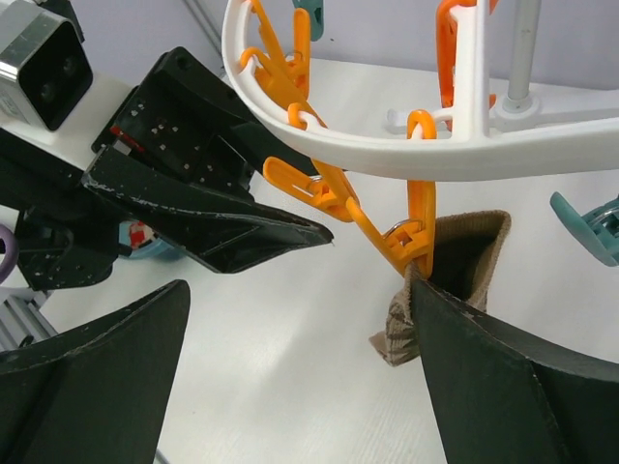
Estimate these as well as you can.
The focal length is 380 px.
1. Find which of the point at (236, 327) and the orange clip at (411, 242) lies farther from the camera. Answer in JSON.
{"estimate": "point at (236, 327)"}
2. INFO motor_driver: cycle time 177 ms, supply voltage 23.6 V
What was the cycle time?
The cycle time was 177 ms.
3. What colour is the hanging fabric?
The hanging fabric is brown.
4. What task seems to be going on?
A robot seems to be handling a small piece of laundry on a clip hanger.
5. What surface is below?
A plain white tabletop.
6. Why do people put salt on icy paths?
Salt lowers the freezing point of water, which helps the ice melt.
